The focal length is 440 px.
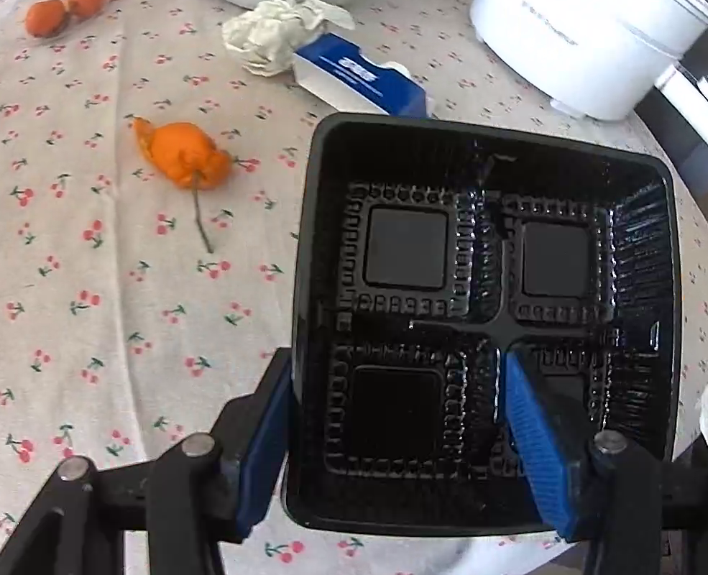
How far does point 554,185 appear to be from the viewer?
0.129 m

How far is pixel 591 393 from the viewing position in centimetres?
13.0

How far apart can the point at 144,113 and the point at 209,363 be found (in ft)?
0.572

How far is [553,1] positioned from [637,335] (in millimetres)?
318

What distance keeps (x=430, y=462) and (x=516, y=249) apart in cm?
7.2

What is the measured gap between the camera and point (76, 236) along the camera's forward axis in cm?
21.7

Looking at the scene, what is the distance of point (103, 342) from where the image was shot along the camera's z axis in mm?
200

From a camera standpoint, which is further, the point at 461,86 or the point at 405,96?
the point at 461,86

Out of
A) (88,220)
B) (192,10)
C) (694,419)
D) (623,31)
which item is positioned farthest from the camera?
(192,10)

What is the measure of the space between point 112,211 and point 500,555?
11.18 inches

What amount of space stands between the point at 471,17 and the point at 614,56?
15.9cm

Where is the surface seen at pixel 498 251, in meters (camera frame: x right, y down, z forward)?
(0.045, -0.011, 0.132)

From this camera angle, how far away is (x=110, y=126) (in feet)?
0.816

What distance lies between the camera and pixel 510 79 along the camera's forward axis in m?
0.373

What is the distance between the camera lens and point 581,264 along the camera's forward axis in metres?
0.131

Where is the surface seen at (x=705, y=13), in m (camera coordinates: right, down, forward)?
(0.295, -0.229, 0.230)

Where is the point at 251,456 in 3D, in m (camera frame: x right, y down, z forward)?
(-0.020, 0.032, 0.079)

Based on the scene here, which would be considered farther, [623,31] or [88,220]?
[623,31]

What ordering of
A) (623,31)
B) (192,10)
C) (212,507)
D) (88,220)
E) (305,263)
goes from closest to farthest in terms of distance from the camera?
1. (212,507)
2. (305,263)
3. (88,220)
4. (623,31)
5. (192,10)

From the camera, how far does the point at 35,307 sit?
0.195m

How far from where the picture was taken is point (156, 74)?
27.6 cm

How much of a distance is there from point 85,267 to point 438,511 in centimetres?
21.1
